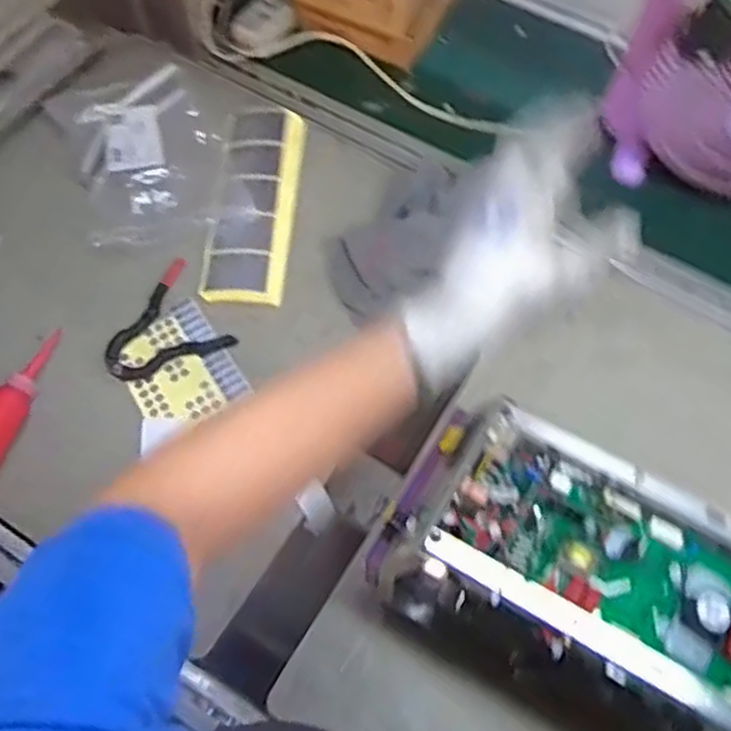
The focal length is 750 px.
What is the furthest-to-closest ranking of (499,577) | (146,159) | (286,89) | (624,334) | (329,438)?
(286,89), (146,159), (624,334), (499,577), (329,438)

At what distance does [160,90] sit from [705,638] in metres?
0.837

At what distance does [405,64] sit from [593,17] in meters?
0.292

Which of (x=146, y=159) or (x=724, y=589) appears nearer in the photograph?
(x=724, y=589)

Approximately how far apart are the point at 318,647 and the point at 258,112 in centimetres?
64.4

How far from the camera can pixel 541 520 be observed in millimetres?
534

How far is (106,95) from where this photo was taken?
965 mm

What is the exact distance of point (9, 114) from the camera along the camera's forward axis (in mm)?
917

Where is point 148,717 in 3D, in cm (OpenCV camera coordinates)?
(-8.9, 14.4, 30.8)

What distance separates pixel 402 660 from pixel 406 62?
0.740m

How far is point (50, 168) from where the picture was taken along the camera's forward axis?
896mm

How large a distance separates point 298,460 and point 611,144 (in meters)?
0.707

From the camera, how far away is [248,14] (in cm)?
99.1

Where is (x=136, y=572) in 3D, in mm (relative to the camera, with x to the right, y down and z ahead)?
(-109, 99, 358)

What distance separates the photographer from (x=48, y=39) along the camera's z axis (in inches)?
36.92

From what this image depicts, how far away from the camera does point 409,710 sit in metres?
0.691

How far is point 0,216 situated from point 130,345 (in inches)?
9.72

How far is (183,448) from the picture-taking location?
1.348 feet

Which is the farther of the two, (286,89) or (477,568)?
(286,89)

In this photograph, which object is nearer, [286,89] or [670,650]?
[670,650]

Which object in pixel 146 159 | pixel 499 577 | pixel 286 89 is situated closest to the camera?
pixel 499 577

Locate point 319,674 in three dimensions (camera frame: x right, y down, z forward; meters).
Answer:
(-0.042, 0.282, 0.689)

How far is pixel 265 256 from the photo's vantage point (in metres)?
0.862
